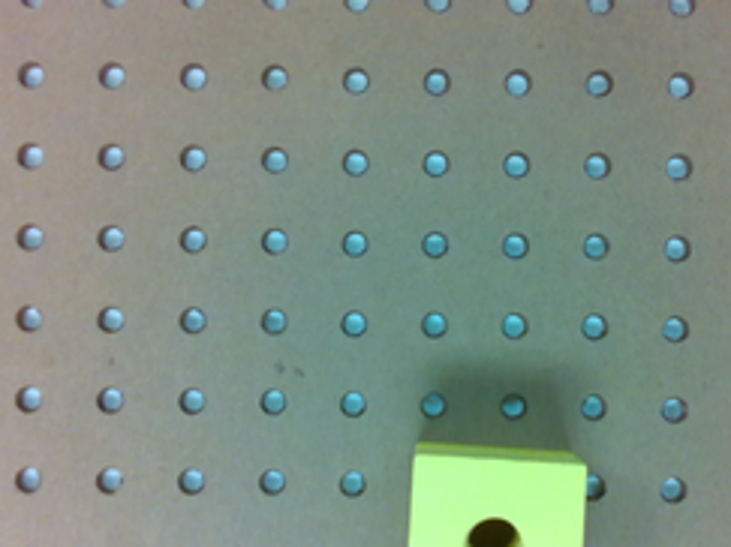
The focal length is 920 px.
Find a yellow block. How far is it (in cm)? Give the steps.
Position in the image: (497, 533)
Endpoints: (409, 536), (580, 546)
Span in the image = sqrt((580 - 409)**2 + (546 - 536)**2) = 171 px
Physical span ~ 4.8 cm
Depth = focal length * physical span / span in the image = 920 * 4.8 / 171 = 25.8 cm
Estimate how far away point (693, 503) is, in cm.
29.0
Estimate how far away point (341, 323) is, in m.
0.29
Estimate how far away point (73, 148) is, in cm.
28.8
